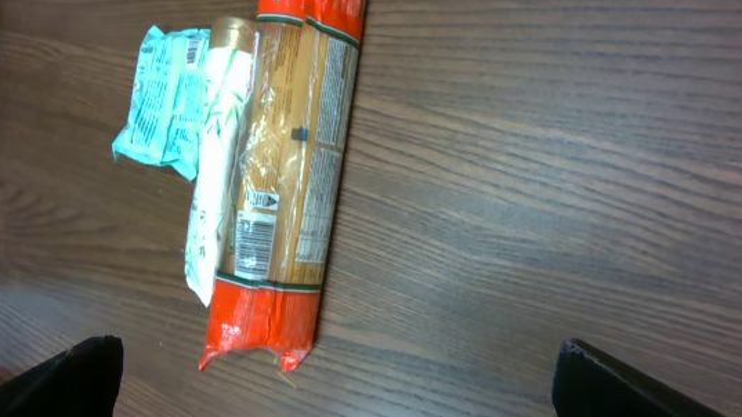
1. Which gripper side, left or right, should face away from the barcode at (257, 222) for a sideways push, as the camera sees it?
right
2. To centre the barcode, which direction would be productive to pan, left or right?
left
